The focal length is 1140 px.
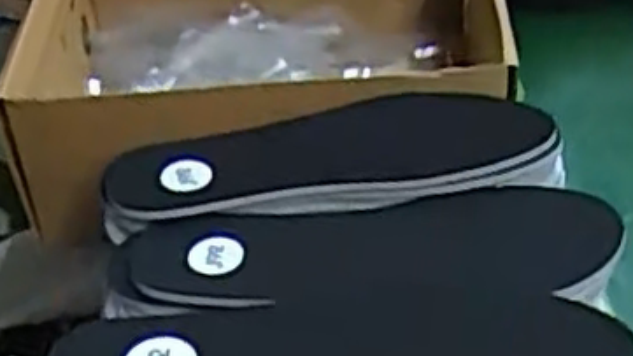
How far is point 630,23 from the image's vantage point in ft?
2.78

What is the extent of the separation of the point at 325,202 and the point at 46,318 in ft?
3.14

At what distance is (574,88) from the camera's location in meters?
0.79

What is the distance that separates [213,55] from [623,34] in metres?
0.31

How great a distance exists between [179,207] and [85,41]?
0.837 ft

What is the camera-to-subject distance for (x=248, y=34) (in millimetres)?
750

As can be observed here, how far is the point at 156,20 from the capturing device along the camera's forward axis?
73.2cm

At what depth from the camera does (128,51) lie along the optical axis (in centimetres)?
72.6

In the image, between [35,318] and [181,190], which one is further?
[35,318]

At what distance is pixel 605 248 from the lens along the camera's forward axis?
46.8cm

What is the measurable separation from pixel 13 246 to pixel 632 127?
0.87 m

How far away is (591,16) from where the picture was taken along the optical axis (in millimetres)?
843

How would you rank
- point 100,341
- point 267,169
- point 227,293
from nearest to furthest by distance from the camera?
point 100,341 < point 227,293 < point 267,169

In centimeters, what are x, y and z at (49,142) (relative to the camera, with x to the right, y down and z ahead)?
(-13.5, -1.8, 57.6)

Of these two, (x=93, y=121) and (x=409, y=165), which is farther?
(x=93, y=121)

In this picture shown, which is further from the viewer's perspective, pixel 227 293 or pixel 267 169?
pixel 267 169

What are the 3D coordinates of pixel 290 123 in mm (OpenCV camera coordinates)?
(-13, -26, 548)

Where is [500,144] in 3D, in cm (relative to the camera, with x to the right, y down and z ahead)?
(8.4, -1.5, 51.5)

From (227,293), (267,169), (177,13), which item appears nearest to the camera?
(227,293)

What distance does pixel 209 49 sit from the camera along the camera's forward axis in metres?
0.74

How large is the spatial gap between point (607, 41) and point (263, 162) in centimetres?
40.5

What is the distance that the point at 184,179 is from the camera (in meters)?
0.52
